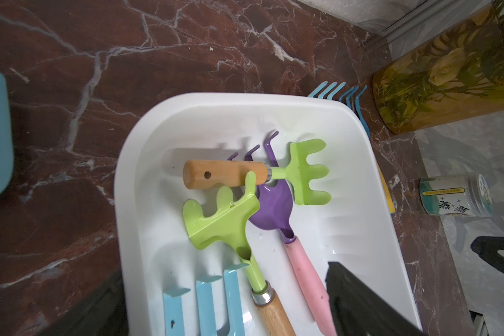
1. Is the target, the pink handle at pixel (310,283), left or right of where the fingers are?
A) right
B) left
A
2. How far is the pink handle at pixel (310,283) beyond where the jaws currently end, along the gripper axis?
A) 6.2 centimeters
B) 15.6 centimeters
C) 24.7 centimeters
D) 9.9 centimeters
A
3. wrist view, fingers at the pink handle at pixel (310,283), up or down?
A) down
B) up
A
